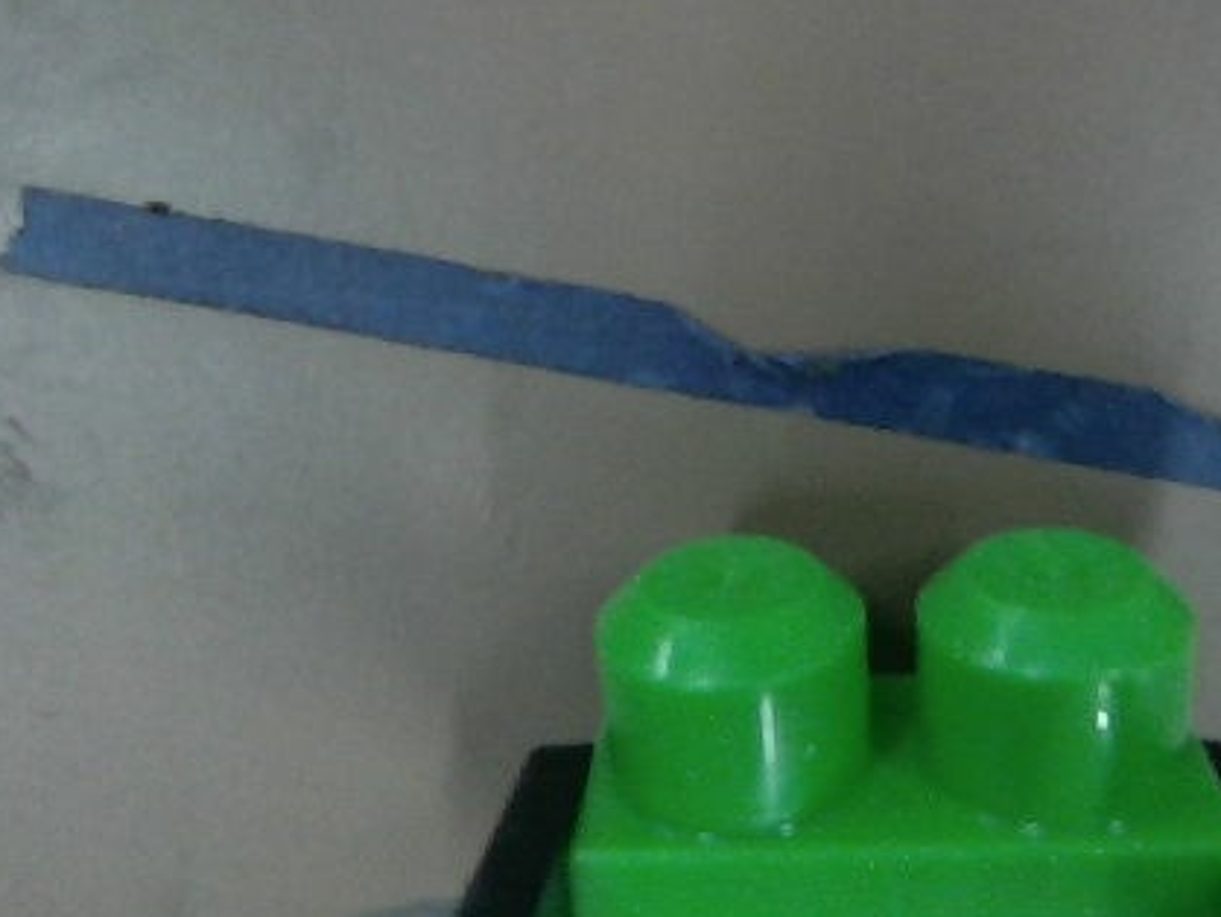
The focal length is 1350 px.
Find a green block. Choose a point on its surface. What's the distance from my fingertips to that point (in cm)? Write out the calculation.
Where the fingertips would meet: at (889, 816), depth ≈ 16.0 cm
Green block: at (997, 830), depth ≈ 12.2 cm
Forward = object depth − fingertip depth = 12.2 − 16.0 = -3.8 cm
Right of the fingertips ≈ 0.7 cm
Down from the fingertips ≈ -1.3 cm
Total distance = √(forward² + right² + down²) = √((-3.8)² + 0.7² + (-1.3)²) = 4.1 cm
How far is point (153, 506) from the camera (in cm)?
15.6
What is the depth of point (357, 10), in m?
0.140
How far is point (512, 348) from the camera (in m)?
0.149
